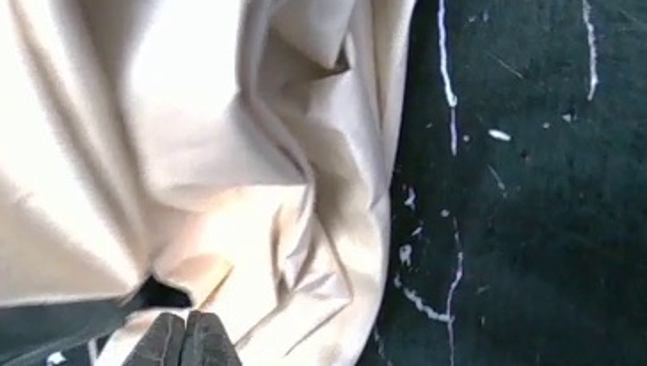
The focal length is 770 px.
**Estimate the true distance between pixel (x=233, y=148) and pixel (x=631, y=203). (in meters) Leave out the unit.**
0.07

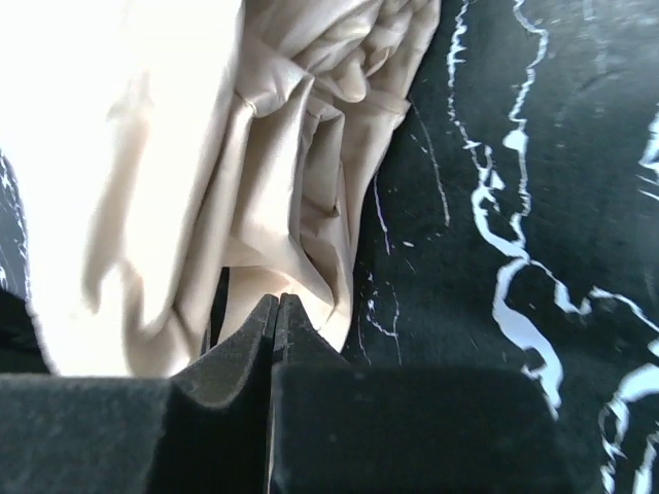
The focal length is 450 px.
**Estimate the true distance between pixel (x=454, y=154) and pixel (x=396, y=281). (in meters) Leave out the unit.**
0.06

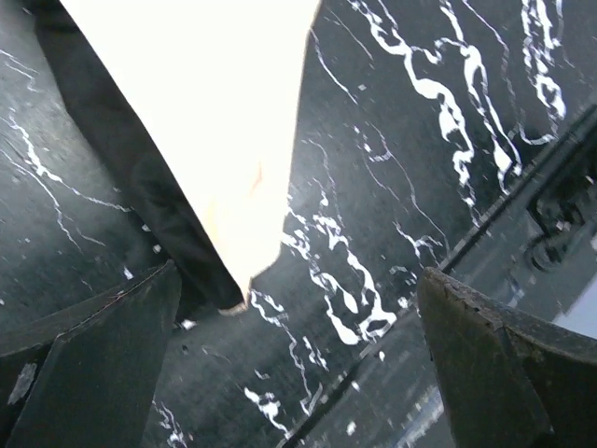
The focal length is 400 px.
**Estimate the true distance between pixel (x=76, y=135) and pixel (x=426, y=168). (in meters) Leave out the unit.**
0.21

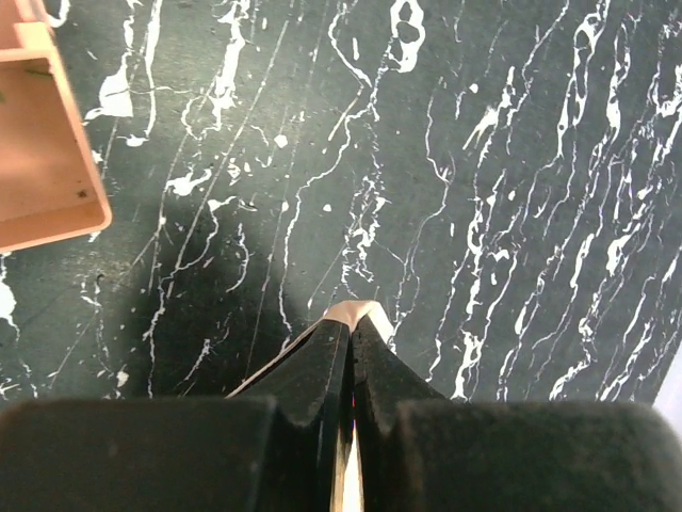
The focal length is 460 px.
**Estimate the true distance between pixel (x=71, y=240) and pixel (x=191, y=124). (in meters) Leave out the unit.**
0.08

